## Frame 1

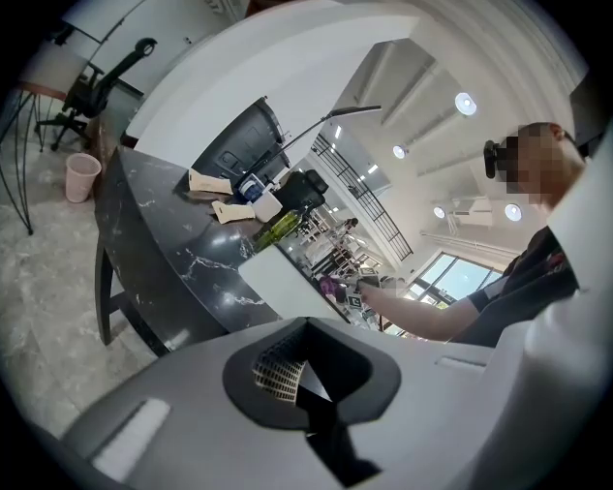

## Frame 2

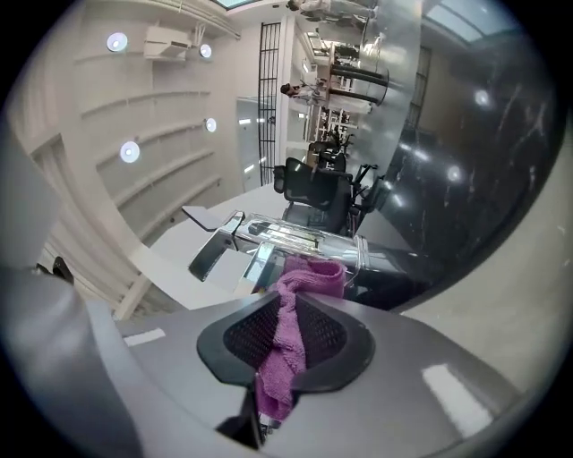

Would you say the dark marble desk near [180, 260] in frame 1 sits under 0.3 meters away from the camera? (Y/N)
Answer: Y.
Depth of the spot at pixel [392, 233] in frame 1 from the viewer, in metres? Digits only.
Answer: 5.52
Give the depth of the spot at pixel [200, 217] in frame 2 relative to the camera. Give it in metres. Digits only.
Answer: 1.10
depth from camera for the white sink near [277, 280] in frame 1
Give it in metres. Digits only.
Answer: 0.32
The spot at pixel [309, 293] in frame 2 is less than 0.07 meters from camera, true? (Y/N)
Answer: N.
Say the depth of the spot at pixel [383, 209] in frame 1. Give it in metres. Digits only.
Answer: 5.44
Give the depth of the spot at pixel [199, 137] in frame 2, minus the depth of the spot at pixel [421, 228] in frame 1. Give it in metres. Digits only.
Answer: -1.32
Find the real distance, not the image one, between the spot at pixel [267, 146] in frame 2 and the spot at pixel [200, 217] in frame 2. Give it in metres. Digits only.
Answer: 5.08
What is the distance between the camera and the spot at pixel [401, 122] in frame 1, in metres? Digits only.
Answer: 3.44
